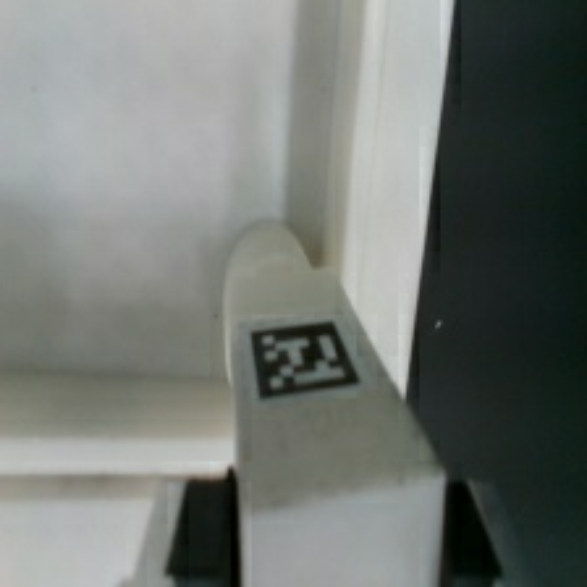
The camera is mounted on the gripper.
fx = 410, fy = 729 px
Straight-line distance, the surface at (394, 169) to the surface at (82, 195): 0.101 metres.
The z-distance from the camera to the surface at (218, 258) is 0.150 metres.
The range from the camera to the surface at (478, 100) is 0.164 metres.
